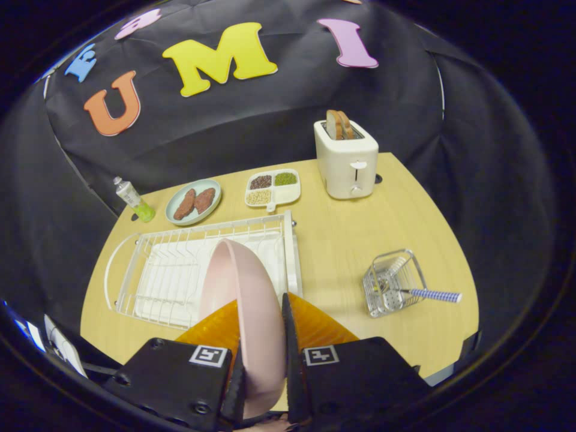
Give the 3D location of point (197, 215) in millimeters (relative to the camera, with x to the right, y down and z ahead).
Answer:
(-268, -4, 533)

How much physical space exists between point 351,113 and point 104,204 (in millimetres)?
1259

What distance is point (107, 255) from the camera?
0.459 m

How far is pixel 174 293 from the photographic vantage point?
0.347 m

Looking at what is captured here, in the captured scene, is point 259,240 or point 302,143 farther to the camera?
point 302,143

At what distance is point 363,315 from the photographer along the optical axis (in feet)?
0.936

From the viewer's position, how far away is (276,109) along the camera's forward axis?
56.7cm

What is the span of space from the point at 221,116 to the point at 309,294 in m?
0.664

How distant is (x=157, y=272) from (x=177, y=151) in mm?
530

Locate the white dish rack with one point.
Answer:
[161, 270]

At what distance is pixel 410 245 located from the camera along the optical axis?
1.218 feet

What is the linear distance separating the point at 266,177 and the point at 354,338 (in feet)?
1.931

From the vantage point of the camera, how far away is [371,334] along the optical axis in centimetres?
25.3

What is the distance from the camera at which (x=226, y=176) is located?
67.1 centimetres

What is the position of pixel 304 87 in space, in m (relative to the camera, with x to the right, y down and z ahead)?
(0.069, -0.494, 0.508)

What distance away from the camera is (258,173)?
656mm

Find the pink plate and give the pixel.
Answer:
[248, 300]

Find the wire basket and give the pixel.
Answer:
[390,282]

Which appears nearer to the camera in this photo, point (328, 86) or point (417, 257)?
point (417, 257)

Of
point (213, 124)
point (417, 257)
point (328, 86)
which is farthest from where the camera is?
point (213, 124)

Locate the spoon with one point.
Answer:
[434, 294]
